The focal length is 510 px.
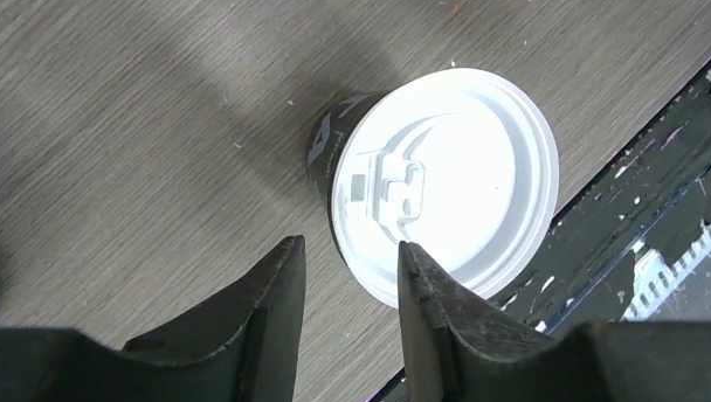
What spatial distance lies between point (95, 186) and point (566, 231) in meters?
0.286

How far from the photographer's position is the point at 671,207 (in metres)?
0.364

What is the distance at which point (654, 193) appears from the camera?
14.11 inches

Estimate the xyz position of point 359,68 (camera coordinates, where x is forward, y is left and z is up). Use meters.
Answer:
(0.265, -0.002, 0.070)

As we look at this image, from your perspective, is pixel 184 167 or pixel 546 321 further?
pixel 546 321

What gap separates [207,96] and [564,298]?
0.271 metres

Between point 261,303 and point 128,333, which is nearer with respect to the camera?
point 261,303

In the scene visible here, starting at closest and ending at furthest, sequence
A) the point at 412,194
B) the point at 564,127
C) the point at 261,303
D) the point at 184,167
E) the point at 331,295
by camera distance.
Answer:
the point at 261,303 → the point at 412,194 → the point at 184,167 → the point at 331,295 → the point at 564,127

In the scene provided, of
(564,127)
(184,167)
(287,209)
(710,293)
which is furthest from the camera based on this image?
(710,293)

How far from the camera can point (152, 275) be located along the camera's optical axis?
0.257 meters

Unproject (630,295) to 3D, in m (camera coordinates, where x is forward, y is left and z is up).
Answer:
(0.373, -0.204, -0.070)

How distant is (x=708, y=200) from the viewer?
375mm

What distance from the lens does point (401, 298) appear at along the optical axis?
0.126 meters

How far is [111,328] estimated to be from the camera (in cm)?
25.7

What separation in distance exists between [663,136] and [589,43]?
96mm

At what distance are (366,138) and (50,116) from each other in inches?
5.90

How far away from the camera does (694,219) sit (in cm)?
37.5

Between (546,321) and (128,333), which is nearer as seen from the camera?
(128,333)

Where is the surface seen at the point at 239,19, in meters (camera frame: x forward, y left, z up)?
(0.239, 0.056, 0.087)

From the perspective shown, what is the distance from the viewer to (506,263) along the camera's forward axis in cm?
19.7

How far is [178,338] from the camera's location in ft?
0.242

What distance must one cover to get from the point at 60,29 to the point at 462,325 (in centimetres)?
21.9
